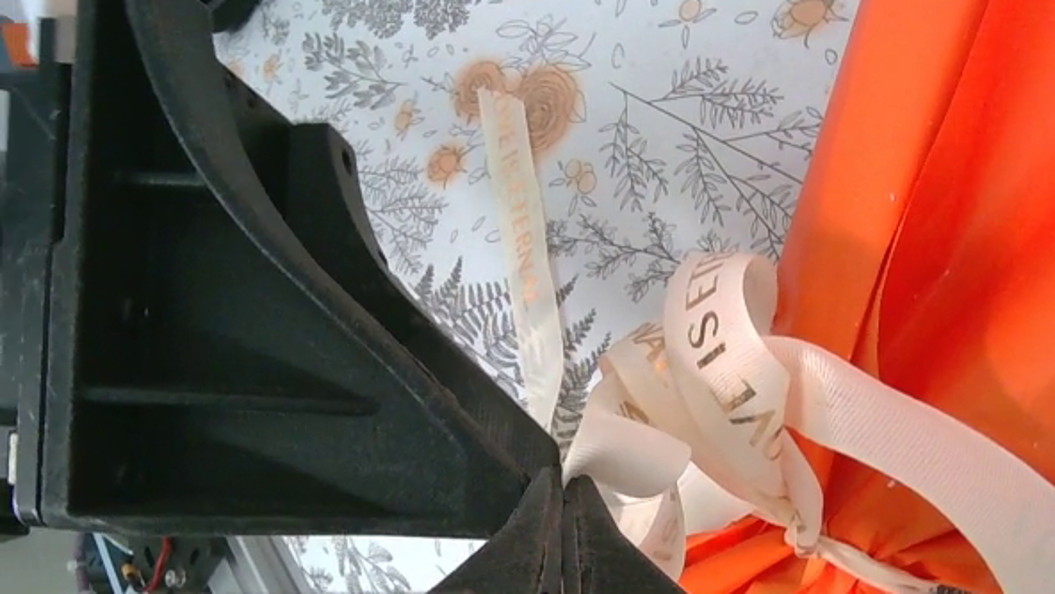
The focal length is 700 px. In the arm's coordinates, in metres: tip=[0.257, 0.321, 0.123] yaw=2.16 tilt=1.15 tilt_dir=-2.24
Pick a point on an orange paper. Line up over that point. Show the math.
Orange paper: pixel (998, 188)
Spot straight below the gripper: (565, 488)
Gap right in the image ≈ 0.082 m
Gap up in the image ≈ 0.086 m
Image right, in the arm's axes = (cos(yaw), sin(yaw)) = (cos(2.16), sin(2.16)) = (-0.556, 0.831)
Image up, in the arm's axes = (-sin(yaw), cos(yaw)) = (-0.831, -0.556)
Move = gap right × image right + gap up × image up = 0.082 × (-0.556, 0.831) + 0.086 × (-0.831, -0.556) = (-0.117, 0.020) m
Target = tip + move = (0.257, 0.321) + (-0.117, 0.020) = (0.140, 0.341) m
Distance to move = √((-0.117)² + 0.020²) = 0.119 m
Already lined up (within 0.02 m)? 0.119 ≥ 0.02, so no
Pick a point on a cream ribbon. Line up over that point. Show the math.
Cream ribbon: pixel (731, 357)
Spot straight below the gripper: (565, 488)
Gap right in the image ≈ 0.032 m
Gap up in the image ≈ 0.028 m
Image right, in the arm's axes = (cos(yaw), sin(yaw)) = (cos(2.16), sin(2.16)) = (-0.556, 0.831)
Image up, in the arm's axes = (-sin(yaw), cos(yaw)) = (-0.831, -0.556)
Move = gap right × image right + gap up × image up = 0.032 × (-0.556, 0.831) + 0.028 × (-0.831, -0.556) = (-0.041, 0.011) m
Target = tip + move = (0.257, 0.321) + (-0.041, 0.011) = (0.216, 0.332) m
Distance to move = √((-0.041)² + 0.011²) = 0.042 m
Already lined up (within 0.02 m)? 0.042 ≥ 0.02, so no
